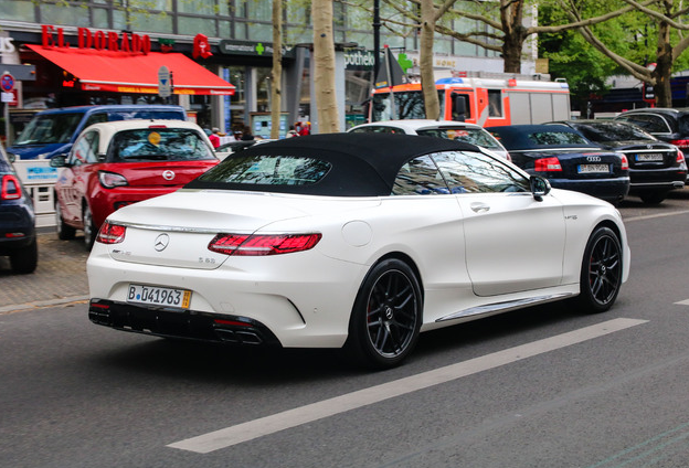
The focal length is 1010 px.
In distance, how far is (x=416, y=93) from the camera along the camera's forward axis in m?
26.3

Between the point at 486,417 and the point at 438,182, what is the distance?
2094 millimetres

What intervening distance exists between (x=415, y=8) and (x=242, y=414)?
33.5m

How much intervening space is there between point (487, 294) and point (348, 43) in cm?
3215

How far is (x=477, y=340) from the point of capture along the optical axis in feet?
23.1

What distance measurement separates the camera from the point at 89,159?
12.7 m

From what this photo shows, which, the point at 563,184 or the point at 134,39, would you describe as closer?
the point at 563,184

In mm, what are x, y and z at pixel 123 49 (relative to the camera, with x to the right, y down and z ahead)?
(-6819, -5697, 31227)

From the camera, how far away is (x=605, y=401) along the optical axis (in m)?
5.28

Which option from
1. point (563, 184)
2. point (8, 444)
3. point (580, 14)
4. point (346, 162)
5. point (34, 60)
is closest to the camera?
point (8, 444)

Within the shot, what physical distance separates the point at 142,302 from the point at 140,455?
4.81 ft

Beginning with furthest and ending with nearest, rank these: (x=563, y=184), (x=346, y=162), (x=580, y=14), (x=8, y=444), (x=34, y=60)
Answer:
(x=580, y=14) > (x=34, y=60) > (x=563, y=184) > (x=346, y=162) > (x=8, y=444)

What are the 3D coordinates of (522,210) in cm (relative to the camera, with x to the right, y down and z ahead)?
(127, -17, 719)

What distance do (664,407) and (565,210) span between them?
2.71 meters

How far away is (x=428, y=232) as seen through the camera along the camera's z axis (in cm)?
627

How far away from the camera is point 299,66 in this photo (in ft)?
124

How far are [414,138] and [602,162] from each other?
9768 mm

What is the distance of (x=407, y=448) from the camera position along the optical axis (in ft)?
14.8

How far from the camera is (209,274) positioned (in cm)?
548

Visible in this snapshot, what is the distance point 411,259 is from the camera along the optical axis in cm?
614

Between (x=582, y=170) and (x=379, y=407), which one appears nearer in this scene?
(x=379, y=407)

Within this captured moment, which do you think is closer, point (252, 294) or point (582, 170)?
point (252, 294)

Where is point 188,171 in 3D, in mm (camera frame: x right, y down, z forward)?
(-1856, -741, 12042)
